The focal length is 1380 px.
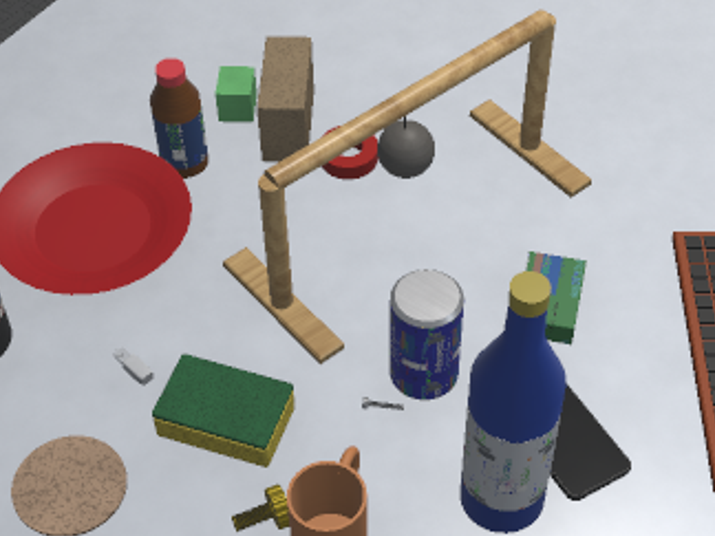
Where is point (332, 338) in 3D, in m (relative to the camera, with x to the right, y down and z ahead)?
(-0.025, 0.068, 1.339)

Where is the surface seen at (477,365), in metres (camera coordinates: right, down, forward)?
(0.095, 0.077, 1.090)

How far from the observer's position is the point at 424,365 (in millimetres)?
1257

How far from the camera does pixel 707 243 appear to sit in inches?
55.21

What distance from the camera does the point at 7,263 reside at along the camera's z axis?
4.571ft

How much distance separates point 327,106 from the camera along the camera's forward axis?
5.118 ft

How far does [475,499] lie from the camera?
3.915 feet

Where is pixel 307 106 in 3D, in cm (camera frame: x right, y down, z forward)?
(-5.3, -17.3, 148.9)

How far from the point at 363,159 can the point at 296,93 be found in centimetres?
10.0

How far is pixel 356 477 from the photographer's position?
115.4 centimetres

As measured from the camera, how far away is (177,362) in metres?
1.293

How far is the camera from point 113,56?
1619mm

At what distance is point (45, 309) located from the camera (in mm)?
1382
